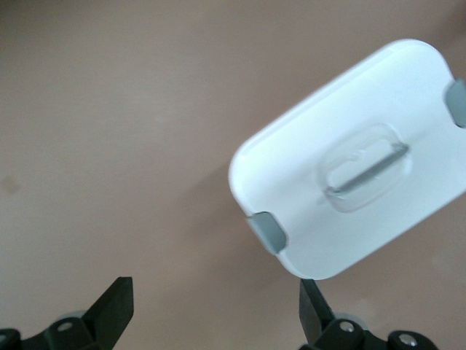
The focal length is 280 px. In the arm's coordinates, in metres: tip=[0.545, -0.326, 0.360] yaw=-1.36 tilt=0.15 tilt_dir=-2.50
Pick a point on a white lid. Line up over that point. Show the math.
White lid: pixel (360, 162)
Where the gripper would land: (217, 170)
Gap right in the image ≈ 0.195 m
Gap up in the image ≈ 0.030 m
Image right, in the arm's axes = (cos(yaw), sin(yaw)) = (cos(-1.36), sin(-1.36)) = (0.209, -0.978)
Image up, in the arm's axes = (-sin(yaw), cos(yaw)) = (0.978, 0.209)
Move = gap right * image right + gap up * image up = 0.195 * (0.209, -0.978) + 0.030 * (0.978, 0.209) = (0.070, -0.184) m
Goal = tip + move = (0.545, -0.326) + (0.070, -0.184) = (0.615, -0.510) m
Length of the move = sqrt(0.070^2 + (-0.184)^2) = 0.197 m
Lined up already (within 0.02 m)? 0.197 >= 0.02, so no
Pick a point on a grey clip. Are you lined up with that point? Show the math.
Grey clip: pixel (267, 230)
Where the gripper would land: (217, 170)
Gap right in the image ≈ 0.066 m
Gap up in the image ≈ -0.058 m
Image right, in the arm's axes = (cos(yaw), sin(yaw)) = (cos(-1.36), sin(-1.36)) = (0.209, -0.978)
Image up, in the arm's axes = (-sin(yaw), cos(yaw)) = (0.978, 0.209)
Move = gap right * image right + gap up * image up = 0.066 * (0.209, -0.978) + (-0.058) * (0.978, 0.209) = (-0.043, -0.077) m
Goal = tip + move = (0.545, -0.326) + (-0.043, -0.077) = (0.502, -0.403) m
Length of the move = sqrt((-0.043)^2 + (-0.077)^2) = 0.088 m
Lined up (within 0.02 m)? 0.088 >= 0.02, so no
